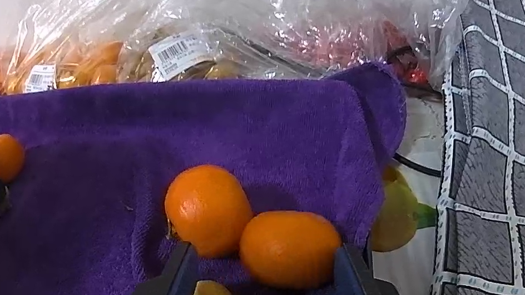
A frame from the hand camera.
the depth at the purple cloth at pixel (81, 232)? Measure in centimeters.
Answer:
17.5 cm
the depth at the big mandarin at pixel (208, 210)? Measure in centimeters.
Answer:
14.0 cm
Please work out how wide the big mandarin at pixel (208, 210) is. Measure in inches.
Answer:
1.4 in
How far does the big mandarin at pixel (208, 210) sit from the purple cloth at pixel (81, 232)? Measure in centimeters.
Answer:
9.3 cm
